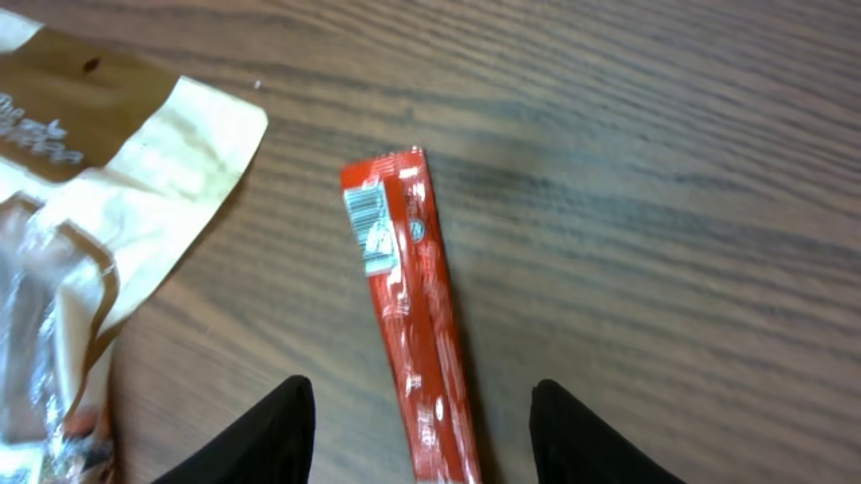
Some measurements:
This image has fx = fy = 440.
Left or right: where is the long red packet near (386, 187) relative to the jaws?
Left
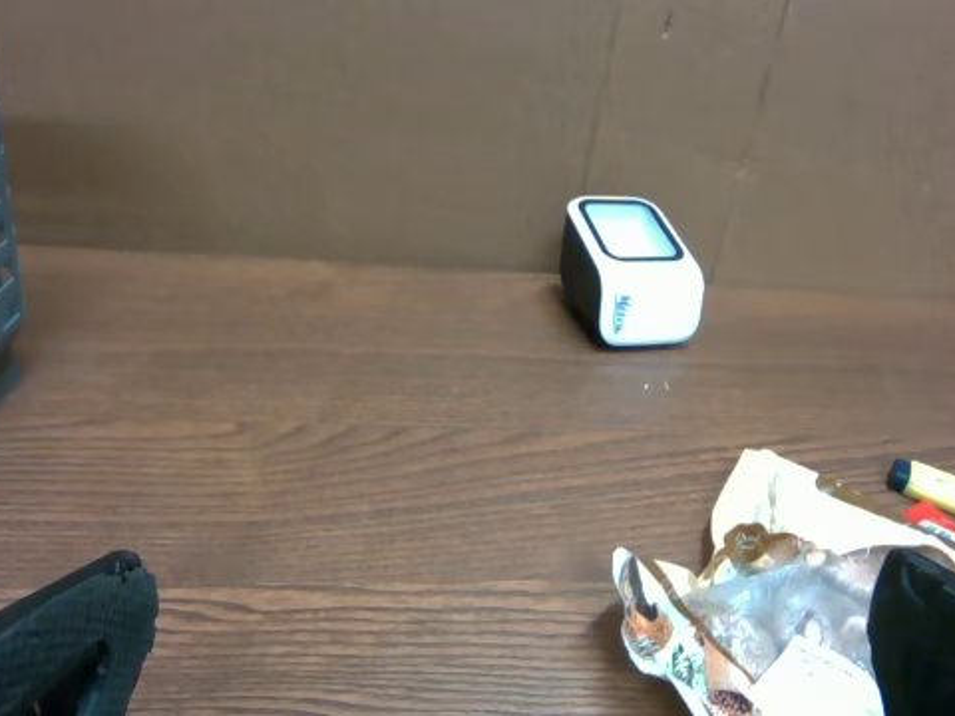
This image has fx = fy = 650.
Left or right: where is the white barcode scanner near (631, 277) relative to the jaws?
Right
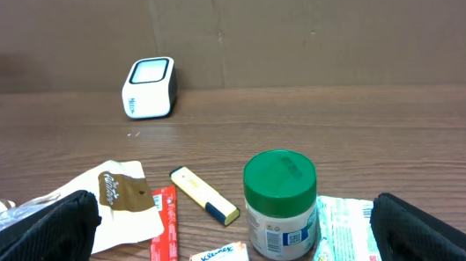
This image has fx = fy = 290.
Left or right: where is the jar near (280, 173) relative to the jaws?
Right
